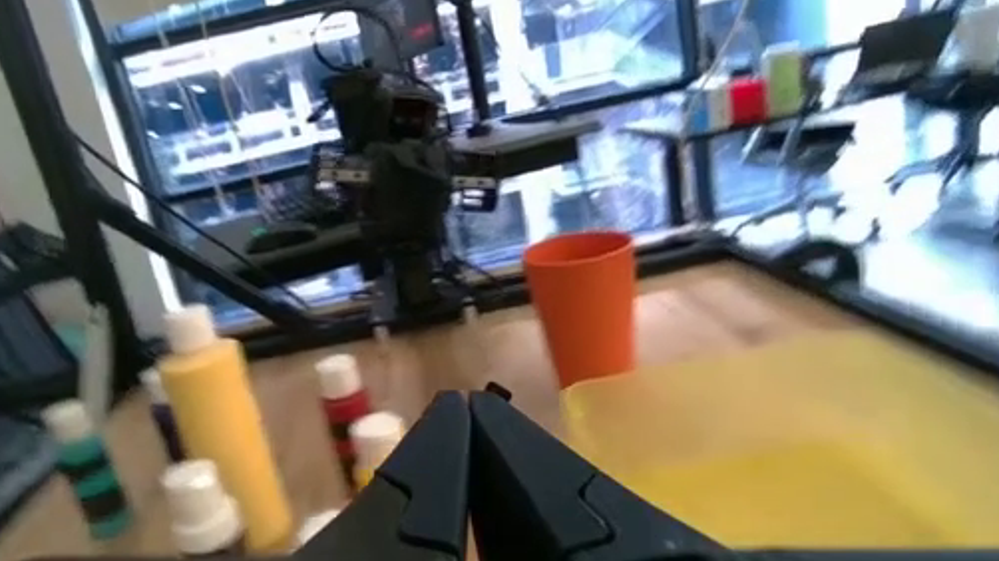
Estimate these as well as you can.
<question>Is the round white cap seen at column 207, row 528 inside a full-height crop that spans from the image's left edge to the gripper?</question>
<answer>yes</answer>
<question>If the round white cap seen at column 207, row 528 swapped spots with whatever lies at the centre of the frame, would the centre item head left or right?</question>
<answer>left</answer>
